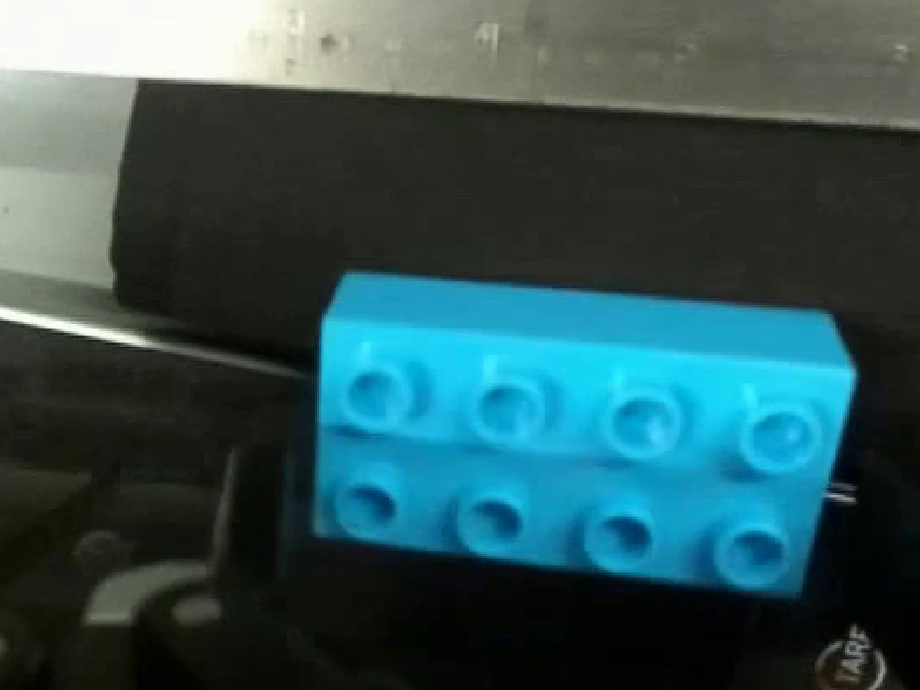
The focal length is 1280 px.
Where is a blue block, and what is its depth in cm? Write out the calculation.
Position in the image: (563, 429)
Opposite edges: (317, 405), (835, 457)
Span in the image = √((835 − 317)² + (457 − 405)²) = 521 px
Actual span ≈ 6.3 cm
Distance = focal length × actual span ÷ span in the image = 1280 × 6.3 ÷ 521 = 15.5 cm
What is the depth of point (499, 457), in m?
0.158
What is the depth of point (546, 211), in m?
0.176
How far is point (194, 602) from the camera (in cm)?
11.9
